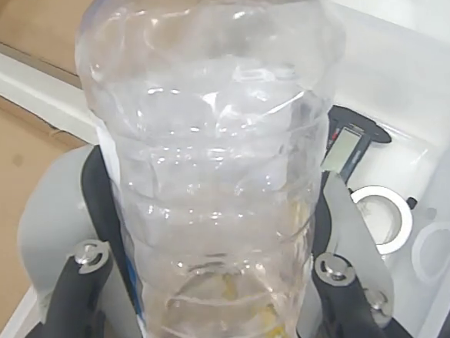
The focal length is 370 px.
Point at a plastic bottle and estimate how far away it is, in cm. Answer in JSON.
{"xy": [206, 100], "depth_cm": 8.0}
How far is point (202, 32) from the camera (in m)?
0.077
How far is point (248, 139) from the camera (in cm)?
8.4
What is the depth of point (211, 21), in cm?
7.6
